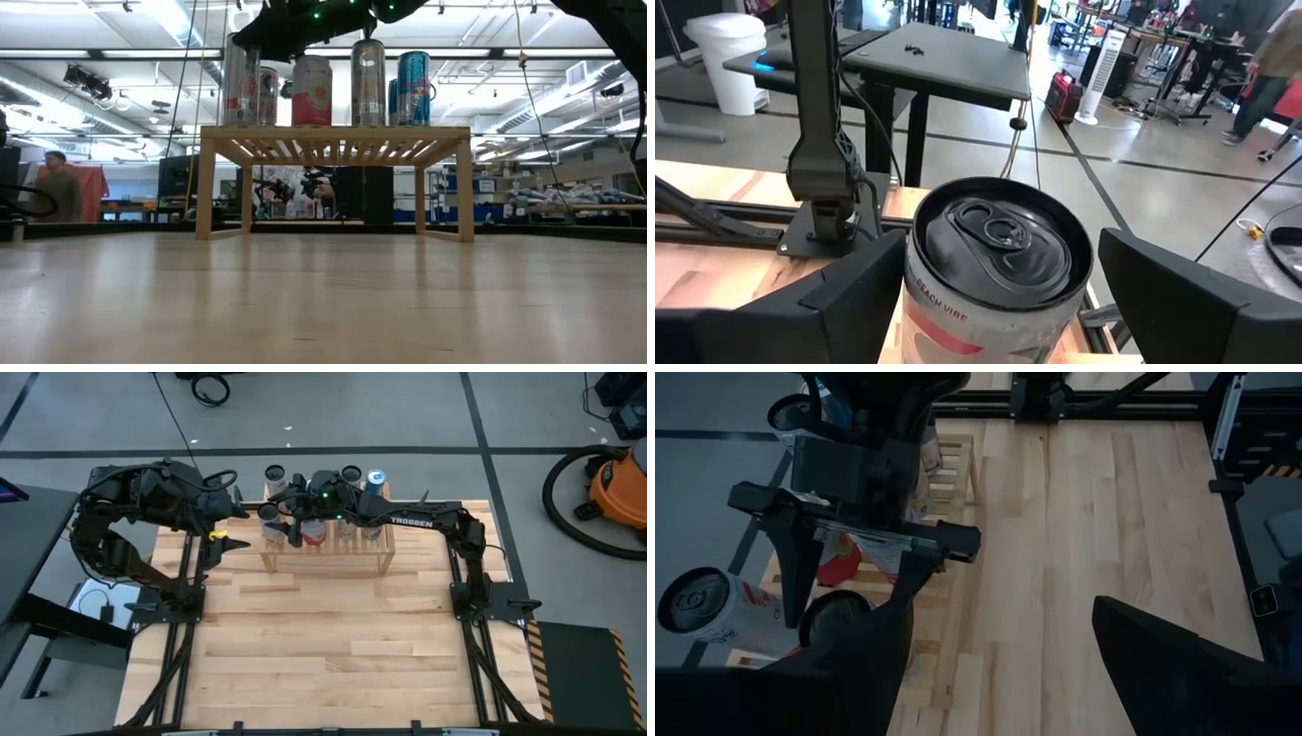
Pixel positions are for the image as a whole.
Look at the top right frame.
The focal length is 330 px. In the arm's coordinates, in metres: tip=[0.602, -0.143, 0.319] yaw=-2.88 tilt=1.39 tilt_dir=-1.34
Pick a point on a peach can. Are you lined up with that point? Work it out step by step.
Peach can: pixel (994, 273)
Going straight down, the gripper lands at: (1007, 239)
Error right in the picture: about -0.007 m
Error up in the picture: about -0.021 m
Picture right, in the arm's axes = (cos(yaw), sin(yaw)) = (cos(-2.88), sin(-2.88)) = (-0.966, -0.259)
Picture up, in the arm's axes = (-sin(yaw), cos(yaw)) = (0.259, -0.966)
Move = error right * picture right + error up * picture up = -0.007 * (-0.966, -0.259) + (-0.021) * (0.259, -0.966) = (0.001, 0.022) m
New position = tip + move = (0.602, -0.143) + (0.001, 0.022) = (0.603, -0.121) m
Distance to move = sqrt(0.001^2 + 0.022^2) = 0.022 m
Lined up (within 0.02 m)? 0.022 >= 0.02, so no
